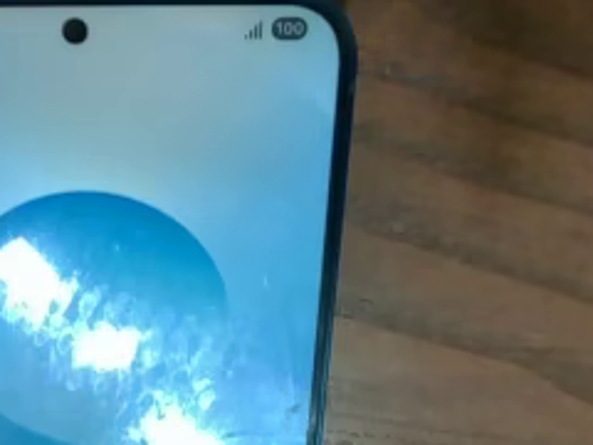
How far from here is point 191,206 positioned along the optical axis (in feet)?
0.386

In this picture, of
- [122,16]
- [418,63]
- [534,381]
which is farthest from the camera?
[534,381]

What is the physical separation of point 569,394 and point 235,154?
8.0 centimetres

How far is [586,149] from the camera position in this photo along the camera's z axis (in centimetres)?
13.6

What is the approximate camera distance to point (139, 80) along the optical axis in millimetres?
110

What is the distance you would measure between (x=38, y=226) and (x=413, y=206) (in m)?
0.060

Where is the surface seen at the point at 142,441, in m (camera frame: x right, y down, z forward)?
(-0.026, 0.037, 0.131)

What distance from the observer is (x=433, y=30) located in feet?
0.410

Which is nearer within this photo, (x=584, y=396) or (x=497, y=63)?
(x=497, y=63)

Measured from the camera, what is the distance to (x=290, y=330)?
12.8 cm

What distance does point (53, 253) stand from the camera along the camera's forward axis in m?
0.116

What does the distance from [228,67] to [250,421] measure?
0.059 metres

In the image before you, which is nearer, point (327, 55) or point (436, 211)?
point (327, 55)

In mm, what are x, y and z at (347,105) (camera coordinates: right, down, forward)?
(6, -16, 116)

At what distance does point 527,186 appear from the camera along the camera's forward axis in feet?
0.448

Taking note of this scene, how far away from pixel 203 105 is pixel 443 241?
4.9 cm

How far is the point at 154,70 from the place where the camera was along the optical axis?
0.110 m

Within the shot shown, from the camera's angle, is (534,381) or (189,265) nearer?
(189,265)

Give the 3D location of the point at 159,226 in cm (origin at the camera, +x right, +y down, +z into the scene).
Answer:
(-2.1, 0.1, 11.8)

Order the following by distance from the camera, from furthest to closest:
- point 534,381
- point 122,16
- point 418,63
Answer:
point 534,381 → point 418,63 → point 122,16

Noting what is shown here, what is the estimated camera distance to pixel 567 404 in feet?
0.505

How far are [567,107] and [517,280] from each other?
29mm
